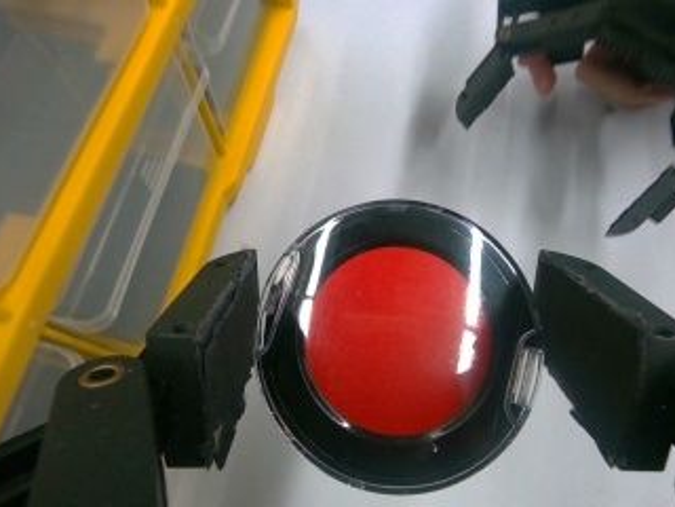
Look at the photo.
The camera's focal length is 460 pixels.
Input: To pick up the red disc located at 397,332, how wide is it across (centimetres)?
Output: Probably around 3.4 centimetres.
